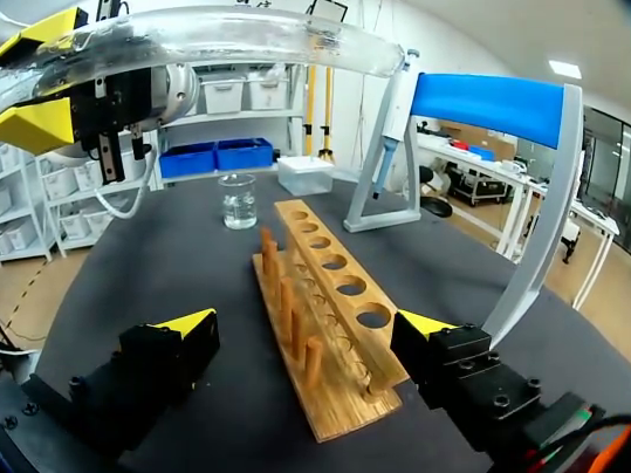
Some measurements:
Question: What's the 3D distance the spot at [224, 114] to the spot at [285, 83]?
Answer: 0.48 meters.

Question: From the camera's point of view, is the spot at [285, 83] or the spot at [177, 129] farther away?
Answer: The spot at [177, 129].

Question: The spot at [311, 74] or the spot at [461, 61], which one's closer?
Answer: The spot at [311, 74].

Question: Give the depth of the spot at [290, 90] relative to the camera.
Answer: 1.93 meters.

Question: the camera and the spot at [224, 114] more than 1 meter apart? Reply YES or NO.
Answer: YES.

